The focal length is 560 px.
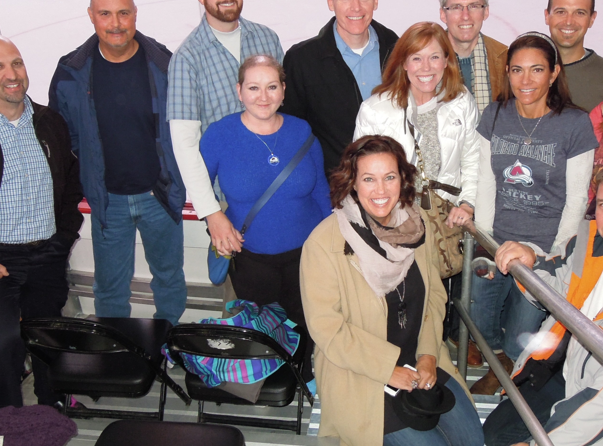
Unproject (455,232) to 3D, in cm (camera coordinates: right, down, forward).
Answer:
(58, 3, 208)

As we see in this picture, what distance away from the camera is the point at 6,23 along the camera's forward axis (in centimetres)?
801

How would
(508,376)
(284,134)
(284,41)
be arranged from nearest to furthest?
(508,376), (284,134), (284,41)

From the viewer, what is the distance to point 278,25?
7000 mm

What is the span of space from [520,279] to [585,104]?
1036 millimetres

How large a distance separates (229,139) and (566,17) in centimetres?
141

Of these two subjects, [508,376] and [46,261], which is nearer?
[508,376]

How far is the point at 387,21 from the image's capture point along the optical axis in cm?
686

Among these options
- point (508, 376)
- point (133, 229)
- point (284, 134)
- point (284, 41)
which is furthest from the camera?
point (284, 41)

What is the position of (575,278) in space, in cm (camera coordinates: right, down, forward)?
(85, 17, 172)

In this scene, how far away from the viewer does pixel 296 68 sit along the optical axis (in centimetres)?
222

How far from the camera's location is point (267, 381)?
6.43 feet

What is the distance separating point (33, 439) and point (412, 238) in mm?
1249

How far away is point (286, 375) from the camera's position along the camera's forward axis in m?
1.99

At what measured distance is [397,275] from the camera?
184cm

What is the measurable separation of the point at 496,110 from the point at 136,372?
5.19 feet

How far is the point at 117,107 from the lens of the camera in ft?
7.71

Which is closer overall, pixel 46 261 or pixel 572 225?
pixel 572 225

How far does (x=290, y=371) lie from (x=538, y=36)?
140 cm

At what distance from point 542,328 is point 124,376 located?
145cm

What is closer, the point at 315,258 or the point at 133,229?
the point at 315,258

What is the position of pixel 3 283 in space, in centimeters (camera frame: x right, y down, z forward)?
(-113, 23, 222)

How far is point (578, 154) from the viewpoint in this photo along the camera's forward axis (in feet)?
5.88
